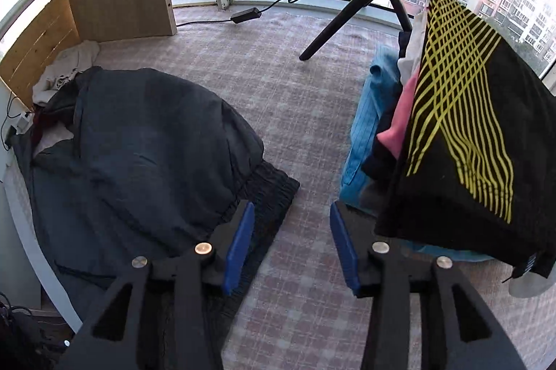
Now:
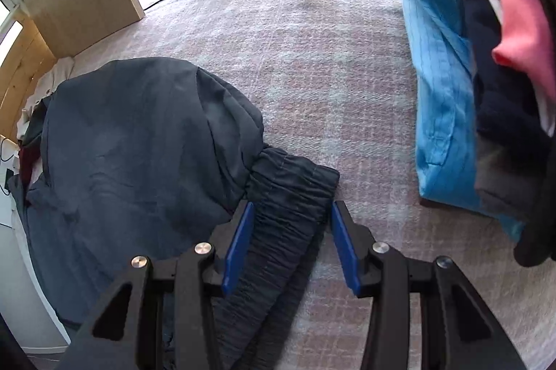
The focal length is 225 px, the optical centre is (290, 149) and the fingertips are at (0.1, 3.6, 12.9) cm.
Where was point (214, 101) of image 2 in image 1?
[232, 126]
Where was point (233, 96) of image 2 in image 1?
[245, 126]
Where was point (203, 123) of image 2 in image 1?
[224, 140]
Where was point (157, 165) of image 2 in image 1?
[186, 160]
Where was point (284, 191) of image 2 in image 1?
[270, 186]
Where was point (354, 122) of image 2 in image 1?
[314, 156]
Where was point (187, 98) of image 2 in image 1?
[213, 121]
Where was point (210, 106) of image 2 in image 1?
[229, 128]
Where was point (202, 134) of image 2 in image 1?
[225, 146]
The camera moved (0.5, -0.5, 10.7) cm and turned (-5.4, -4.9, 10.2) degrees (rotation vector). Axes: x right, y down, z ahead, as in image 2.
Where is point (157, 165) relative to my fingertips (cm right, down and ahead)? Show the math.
Same point in image 1: (186, 160)
Lens distortion: too large to triangulate
Depth by eye: about 13.8 cm
Right of the camera: about -9.3 cm
Down from the camera: about 1.1 cm
Offset = (right, down, depth) - fingertips = (-9.3, 1.1, 13.8) - (0.1, 3.6, 12.9) = (-9.4, -2.5, 0.9) cm
Between the fingers? no
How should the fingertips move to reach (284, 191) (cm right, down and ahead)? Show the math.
Same point in image 1: (270, 186)
Lens distortion: small
With the camera's turn undone = (270, 186) rotated by (5.4, 4.9, -10.2) degrees = (294, 166)
Parallax in y = 166 - 191 = -25 px
Pixels from centre = 166 - 149 = 17 px
Depth = (focal length * move down - pixels from centre * move ahead) / parallax = (225 * (-0.5) - 17 * 10.7) / (-25) = (-112.5 - 181.9) / (-25) = -294.4 / (-25) = 11.8 cm
Right of the camera = (x - centre x) * depth / focal length = (284 - 290) * 11.8 / 225 = -0.3 cm
Down from the camera = (y - centre y) * depth / focal length = (191 - 149) * 11.8 / 225 = 2.2 cm
Offset = (right, down, depth) - fingertips = (-0.3, 2.2, 11.8) - (0.1, 3.6, 12.9) = (-0.4, -1.4, -1.1) cm
Between the fingers? maybe
